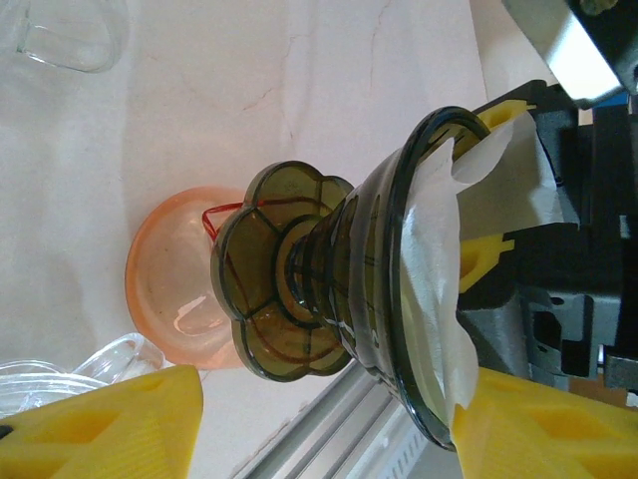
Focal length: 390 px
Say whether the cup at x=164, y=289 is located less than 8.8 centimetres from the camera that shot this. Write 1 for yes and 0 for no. 0
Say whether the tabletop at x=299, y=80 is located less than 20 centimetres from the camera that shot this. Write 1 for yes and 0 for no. 0
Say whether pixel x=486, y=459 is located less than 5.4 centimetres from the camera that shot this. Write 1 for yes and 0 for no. 0
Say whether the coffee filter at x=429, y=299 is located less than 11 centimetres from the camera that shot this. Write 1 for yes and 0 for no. 1
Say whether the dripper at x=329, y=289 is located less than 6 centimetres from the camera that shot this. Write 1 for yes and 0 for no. 0
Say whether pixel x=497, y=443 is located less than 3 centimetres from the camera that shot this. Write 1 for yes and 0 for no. 0
